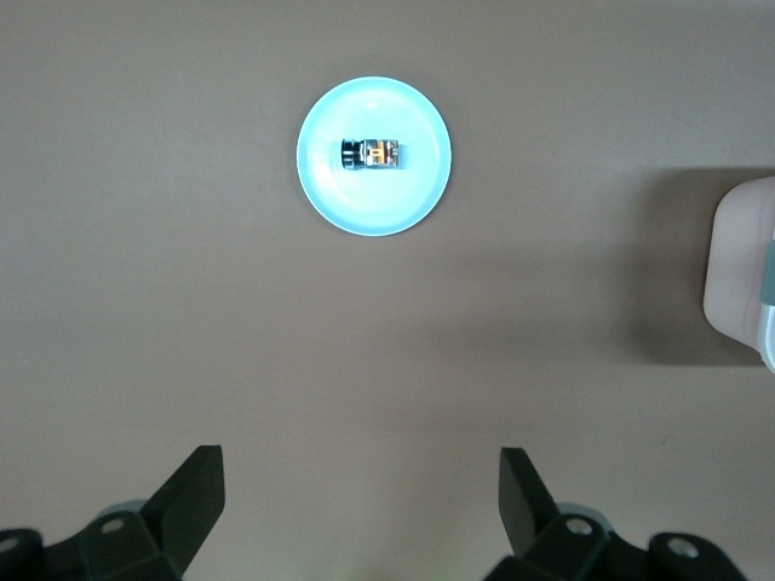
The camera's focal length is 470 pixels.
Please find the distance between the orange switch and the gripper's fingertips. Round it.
0.44 metres.
